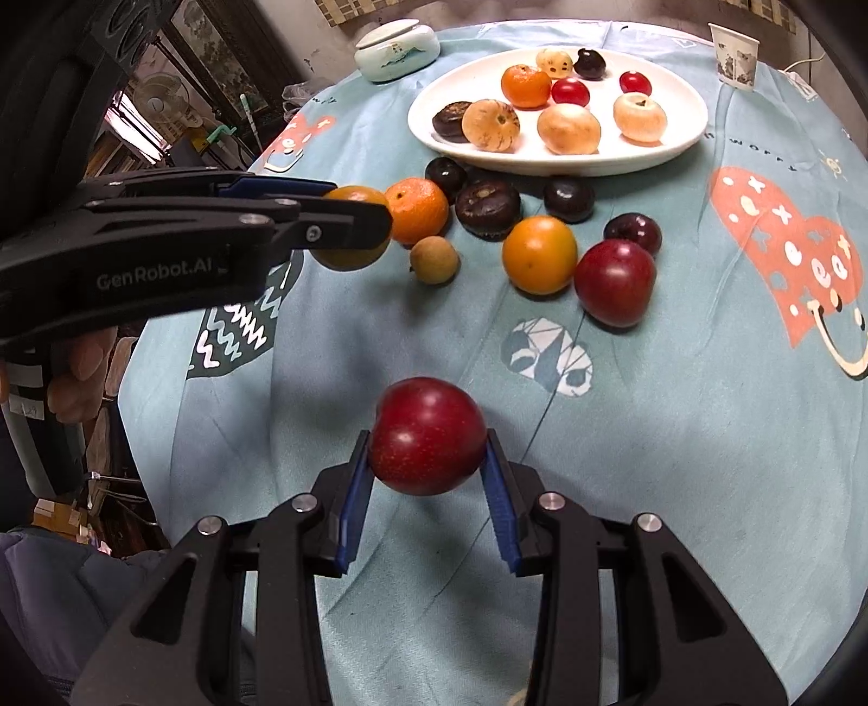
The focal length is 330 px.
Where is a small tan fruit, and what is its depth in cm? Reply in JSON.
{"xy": [434, 259], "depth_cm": 17.5}
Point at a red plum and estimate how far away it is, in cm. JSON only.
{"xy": [429, 435], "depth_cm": 9.6}
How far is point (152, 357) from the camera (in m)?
0.31
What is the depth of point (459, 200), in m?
0.19
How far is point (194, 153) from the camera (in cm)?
132.4
